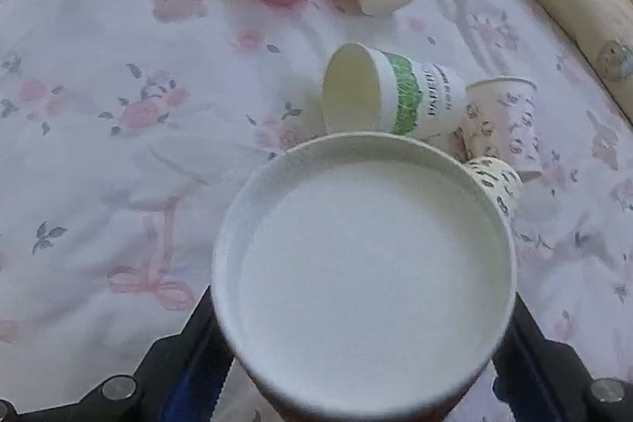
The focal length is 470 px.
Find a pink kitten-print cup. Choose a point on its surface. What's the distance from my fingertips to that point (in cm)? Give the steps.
Where the fingertips would meet: pixel (361, 300), depth ≈ 13.1 cm
Pink kitten-print cup: pixel (500, 121), depth ≈ 32.5 cm
Ahead = object depth − fingertip depth = 32.5 − 13.1 = 19.4 cm
Right of the fingertips ≈ 10.0 cm
Down from the fingertips ≈ -7.6 cm
Straight-line distance = √(ahead² + right² + down²) = √(19.4² + 10.0² + (-7.6)²) = 23.1 cm
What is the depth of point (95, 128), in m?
0.242
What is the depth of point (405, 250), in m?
0.081
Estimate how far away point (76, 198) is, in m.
0.222
